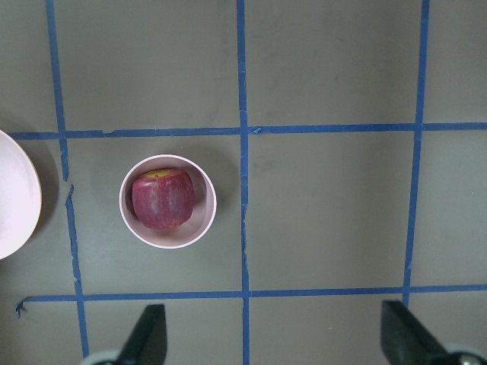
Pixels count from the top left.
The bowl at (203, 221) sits 312 mm from the gripper's fingertips.
